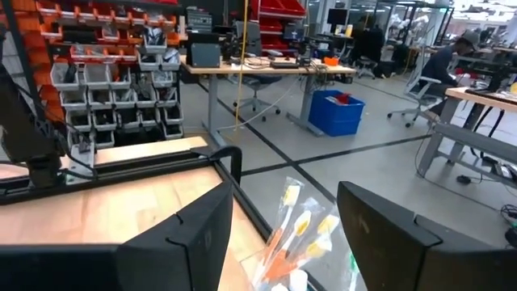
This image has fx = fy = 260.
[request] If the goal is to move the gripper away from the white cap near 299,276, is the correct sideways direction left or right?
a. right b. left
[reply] b.
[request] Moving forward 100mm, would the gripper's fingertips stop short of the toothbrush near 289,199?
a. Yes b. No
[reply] a.
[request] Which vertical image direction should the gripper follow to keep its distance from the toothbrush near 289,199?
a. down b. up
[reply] b.
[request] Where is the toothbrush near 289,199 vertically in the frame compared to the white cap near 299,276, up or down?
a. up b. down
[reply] a.
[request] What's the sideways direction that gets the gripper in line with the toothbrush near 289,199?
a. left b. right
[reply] b.
